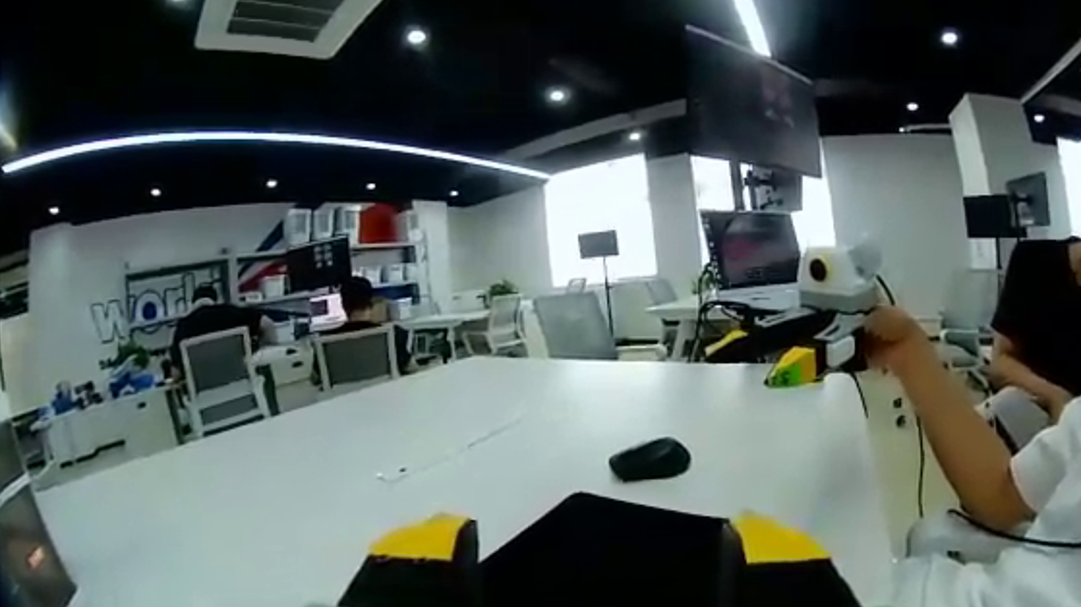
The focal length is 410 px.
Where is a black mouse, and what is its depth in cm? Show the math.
Location: (648, 459)
Opposite edges: (609, 466), (689, 454)
Apparent size = √((689 - 609)² + (466 - 454)²) = 81 px
True size ≈ 9.6 cm
Distance from the camera = focal length · true size / apparent size = 410 · 9.6 / 81 = 48.6 cm
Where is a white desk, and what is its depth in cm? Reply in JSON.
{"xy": [283, 497], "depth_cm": 39.3}
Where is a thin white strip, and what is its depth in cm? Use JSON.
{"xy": [447, 451], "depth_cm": 57.2}
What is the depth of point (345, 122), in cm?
306.6
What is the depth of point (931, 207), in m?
3.243
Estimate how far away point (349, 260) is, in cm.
240.5
